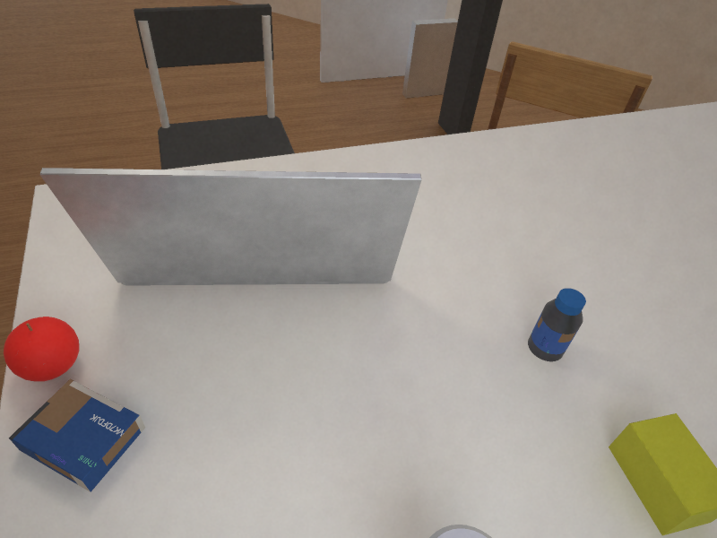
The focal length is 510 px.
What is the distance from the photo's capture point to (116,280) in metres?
0.647

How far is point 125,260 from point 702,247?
836 millimetres

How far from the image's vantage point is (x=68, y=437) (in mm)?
486

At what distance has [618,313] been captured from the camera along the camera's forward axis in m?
0.686

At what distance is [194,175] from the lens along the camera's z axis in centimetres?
47.7

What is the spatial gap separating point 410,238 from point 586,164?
0.419m

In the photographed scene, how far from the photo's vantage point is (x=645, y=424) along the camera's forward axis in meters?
0.508

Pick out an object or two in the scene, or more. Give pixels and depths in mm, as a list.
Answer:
- bottle (557, 325): 578 mm
- block (669, 472): 474 mm
- box (79, 434): 489 mm
- laptop (239, 224): 551 mm

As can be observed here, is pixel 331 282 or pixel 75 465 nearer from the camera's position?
pixel 75 465

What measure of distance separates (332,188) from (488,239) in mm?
353

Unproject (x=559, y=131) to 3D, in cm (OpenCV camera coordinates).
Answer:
(40.6, -27.8, 103.0)

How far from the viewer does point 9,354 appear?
1.696 feet

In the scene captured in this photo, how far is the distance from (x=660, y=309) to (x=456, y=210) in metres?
0.321

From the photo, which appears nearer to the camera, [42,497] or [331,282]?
[42,497]

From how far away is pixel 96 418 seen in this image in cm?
50.1

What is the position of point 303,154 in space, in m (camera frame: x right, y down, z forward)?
(-0.098, -0.203, 0.907)

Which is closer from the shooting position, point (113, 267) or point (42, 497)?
point (42, 497)

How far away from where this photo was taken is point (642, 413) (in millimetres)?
578
